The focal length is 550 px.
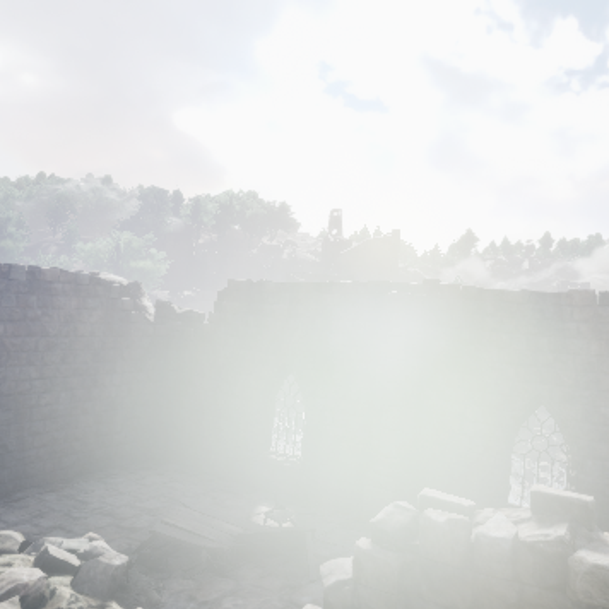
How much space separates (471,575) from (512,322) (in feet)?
33.6

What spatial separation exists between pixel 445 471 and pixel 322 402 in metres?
4.48

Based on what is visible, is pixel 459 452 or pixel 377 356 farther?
pixel 377 356

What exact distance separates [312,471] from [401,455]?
3.43 meters

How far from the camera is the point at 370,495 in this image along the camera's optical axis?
15591 millimetres

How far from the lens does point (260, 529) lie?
13.4 metres

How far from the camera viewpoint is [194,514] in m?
14.3

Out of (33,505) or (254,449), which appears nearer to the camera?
(33,505)

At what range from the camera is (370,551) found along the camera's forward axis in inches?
217

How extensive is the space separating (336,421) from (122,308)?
8.44 m

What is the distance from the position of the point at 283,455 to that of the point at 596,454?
991 centimetres

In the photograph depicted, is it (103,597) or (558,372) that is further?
(558,372)

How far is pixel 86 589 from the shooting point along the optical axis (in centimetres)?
1093

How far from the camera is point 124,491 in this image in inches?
715

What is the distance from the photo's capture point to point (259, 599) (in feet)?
38.2

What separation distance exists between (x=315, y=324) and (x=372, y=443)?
420 centimetres

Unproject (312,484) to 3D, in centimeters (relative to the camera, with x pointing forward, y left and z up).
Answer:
(1773, -39, -570)

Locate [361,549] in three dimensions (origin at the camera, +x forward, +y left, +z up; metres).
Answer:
(5.58, -0.62, -2.46)

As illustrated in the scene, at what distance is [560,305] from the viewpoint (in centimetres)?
1335

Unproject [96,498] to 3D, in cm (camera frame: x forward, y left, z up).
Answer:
(1750, 585, -565)

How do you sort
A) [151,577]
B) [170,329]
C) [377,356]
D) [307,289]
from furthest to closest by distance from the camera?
[170,329] > [307,289] > [377,356] > [151,577]

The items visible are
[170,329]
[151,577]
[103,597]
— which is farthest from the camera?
[170,329]

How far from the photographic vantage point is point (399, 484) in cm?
1531
